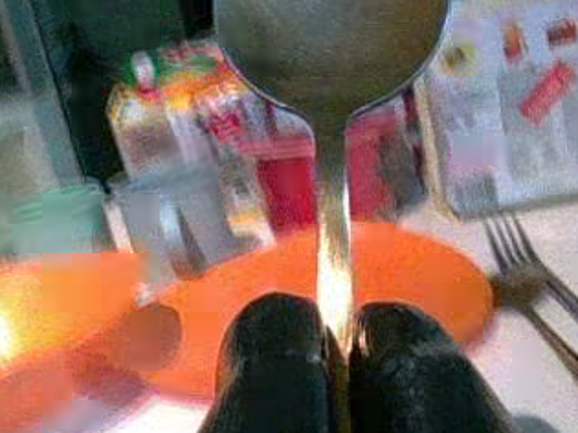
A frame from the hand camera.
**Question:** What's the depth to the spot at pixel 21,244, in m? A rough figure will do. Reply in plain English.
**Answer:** In this image, the depth of the spot at pixel 21,244 is roughly 0.52 m.

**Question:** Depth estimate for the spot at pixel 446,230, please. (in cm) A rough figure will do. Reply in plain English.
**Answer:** Looking through the camera, the spot at pixel 446,230 is about 54 cm away.

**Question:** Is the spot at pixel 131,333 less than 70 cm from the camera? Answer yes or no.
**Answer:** yes

